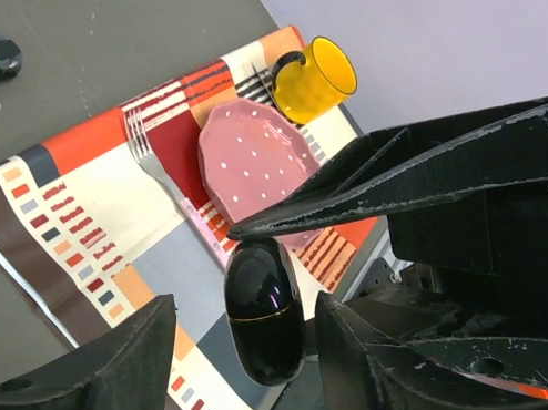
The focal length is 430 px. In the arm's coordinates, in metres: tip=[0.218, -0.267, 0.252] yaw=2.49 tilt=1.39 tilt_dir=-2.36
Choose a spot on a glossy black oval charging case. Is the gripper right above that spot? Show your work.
Glossy black oval charging case: at (263, 308)
Spot straight below the gripper: (243, 304)
Offset right in the image: about -0.006 m, after correcting for the viewing angle (in raw pixels, the point is right of the landing spot)
Offset up in the image: about -0.008 m
Image right, in the arm's axes = (cos(yaw), sin(yaw)) = (cos(2.49), sin(2.49)) = (-0.795, 0.606)
Image up, in the arm's axes = (-sin(yaw), cos(yaw)) = (-0.606, -0.795)
Move = offset right * image right + offset up * image up = -0.006 * (-0.795, 0.606) + (-0.008) * (-0.606, -0.795) = (0.010, 0.003) m
Goal = tip + move = (0.218, -0.267) + (0.010, 0.003) = (0.228, -0.264) m
Length of the move = sqrt(0.010^2 + 0.003^2) = 0.010 m
Lined up (within 0.02 m)? 0.010 < 0.02, so yes
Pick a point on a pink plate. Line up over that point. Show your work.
Pink plate: at (252, 161)
Spot straight below the gripper: (243, 304)
Offset right in the image: about 0.169 m
Offset up in the image: about 0.283 m
Image right, in the arm's axes = (cos(yaw), sin(yaw)) = (cos(2.49), sin(2.49)) = (-0.795, 0.606)
Image up, in the arm's axes = (-sin(yaw), cos(yaw)) = (-0.606, -0.795)
Move = offset right * image right + offset up * image up = 0.169 * (-0.795, 0.606) + 0.283 * (-0.606, -0.795) = (-0.306, -0.123) m
Goal = tip + move = (0.218, -0.267) + (-0.306, -0.123) = (-0.088, -0.390) m
Length of the move = sqrt((-0.306)^2 + (-0.123)^2) = 0.330 m
Already lined up (within 0.02 m)? 0.330 >= 0.02, so no
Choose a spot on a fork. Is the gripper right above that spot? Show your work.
Fork: at (152, 165)
Spot straight below the gripper: (243, 304)
Offset right in the image: about 0.048 m, after correcting for the viewing angle (in raw pixels, the point is left of the landing spot)
Offset up in the image: about 0.224 m
Image right, in the arm's axes = (cos(yaw), sin(yaw)) = (cos(2.49), sin(2.49)) = (-0.795, 0.606)
Image up, in the arm's axes = (-sin(yaw), cos(yaw)) = (-0.606, -0.795)
Move = offset right * image right + offset up * image up = 0.048 * (-0.795, 0.606) + 0.224 * (-0.606, -0.795) = (-0.174, -0.149) m
Goal = tip + move = (0.218, -0.267) + (-0.174, -0.149) = (0.044, -0.416) m
Length of the move = sqrt((-0.174)^2 + (-0.149)^2) = 0.229 m
Lined up (within 0.02 m)? 0.229 >= 0.02, so no
